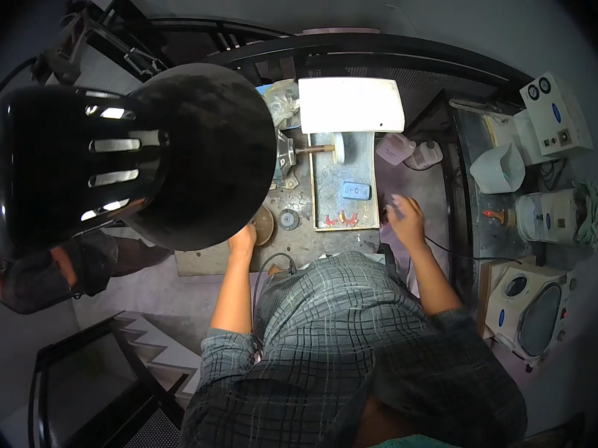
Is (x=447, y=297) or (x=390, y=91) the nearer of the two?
(x=390, y=91)

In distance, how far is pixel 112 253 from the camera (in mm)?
807

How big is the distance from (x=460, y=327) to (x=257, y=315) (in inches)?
17.18

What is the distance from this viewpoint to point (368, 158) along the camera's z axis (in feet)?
2.210

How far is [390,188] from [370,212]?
0.939 m

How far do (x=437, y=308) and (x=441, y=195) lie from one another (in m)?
1.125

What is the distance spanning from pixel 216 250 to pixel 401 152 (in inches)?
42.64

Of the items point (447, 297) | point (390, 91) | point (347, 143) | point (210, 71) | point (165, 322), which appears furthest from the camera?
point (165, 322)

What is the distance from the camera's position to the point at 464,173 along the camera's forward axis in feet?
2.208

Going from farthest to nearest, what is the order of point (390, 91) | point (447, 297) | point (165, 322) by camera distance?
point (165, 322), point (447, 297), point (390, 91)

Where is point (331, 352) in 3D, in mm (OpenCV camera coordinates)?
(42, 164, 261)

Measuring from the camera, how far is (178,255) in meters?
0.730

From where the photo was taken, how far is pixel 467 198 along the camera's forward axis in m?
0.672

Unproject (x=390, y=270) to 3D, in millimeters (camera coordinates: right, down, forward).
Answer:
(203, 100, 474)

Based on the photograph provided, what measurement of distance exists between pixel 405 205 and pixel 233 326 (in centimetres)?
48.7

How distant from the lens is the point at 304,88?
0.367 meters

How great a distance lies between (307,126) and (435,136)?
1240 millimetres

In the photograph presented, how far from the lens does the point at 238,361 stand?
34.3 cm

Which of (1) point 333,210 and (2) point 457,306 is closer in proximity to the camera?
(2) point 457,306

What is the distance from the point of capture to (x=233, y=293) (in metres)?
0.463

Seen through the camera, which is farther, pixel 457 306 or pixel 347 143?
pixel 347 143

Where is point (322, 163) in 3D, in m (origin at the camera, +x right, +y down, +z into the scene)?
(0.071, -0.186, 0.686)

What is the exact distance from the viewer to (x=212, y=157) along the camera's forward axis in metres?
0.123
